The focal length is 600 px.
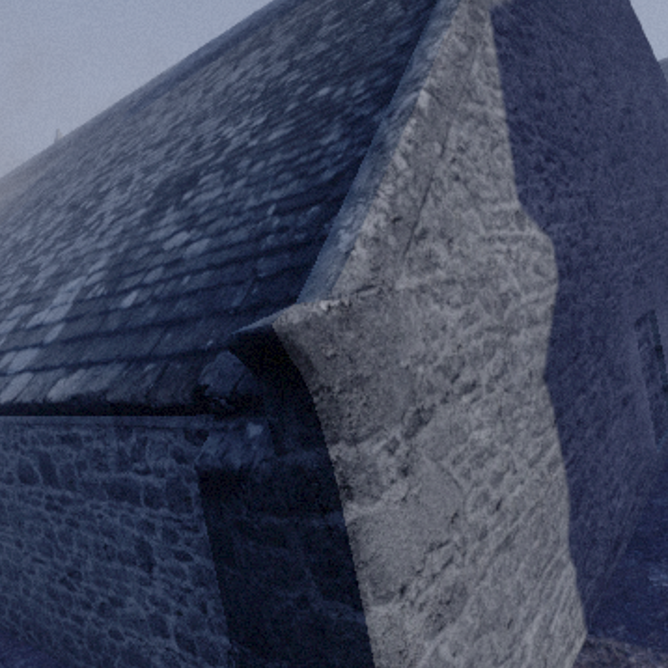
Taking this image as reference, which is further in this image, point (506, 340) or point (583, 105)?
point (583, 105)

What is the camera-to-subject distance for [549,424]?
16.6 feet

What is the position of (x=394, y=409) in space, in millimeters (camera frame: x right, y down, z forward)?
(355, 404, 3357)

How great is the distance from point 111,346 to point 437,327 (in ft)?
10.2

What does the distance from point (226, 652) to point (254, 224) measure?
10.8ft

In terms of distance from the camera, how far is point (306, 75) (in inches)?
272

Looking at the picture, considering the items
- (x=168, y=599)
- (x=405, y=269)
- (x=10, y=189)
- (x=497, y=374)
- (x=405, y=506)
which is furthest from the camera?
(x=10, y=189)

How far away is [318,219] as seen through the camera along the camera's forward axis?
176 inches

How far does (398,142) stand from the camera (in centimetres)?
384

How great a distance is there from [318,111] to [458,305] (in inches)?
117

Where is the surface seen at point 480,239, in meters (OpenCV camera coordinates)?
(1.13, -0.73, 4.39)

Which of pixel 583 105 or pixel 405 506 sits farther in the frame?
pixel 583 105

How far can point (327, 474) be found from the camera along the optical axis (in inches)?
121

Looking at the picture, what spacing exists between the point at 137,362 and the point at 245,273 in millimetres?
1111

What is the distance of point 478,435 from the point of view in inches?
160

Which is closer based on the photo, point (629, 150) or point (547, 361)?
point (547, 361)

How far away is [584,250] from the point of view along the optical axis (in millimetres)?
6416

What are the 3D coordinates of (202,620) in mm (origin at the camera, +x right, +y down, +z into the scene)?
(-958, 2135, 4877)

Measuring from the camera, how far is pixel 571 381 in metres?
5.61

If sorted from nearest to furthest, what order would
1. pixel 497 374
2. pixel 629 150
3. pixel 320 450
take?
pixel 320 450, pixel 497 374, pixel 629 150

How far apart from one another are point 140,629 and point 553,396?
4.11 metres

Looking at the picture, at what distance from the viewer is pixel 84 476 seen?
19.0ft

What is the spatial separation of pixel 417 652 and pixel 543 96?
5.24 m
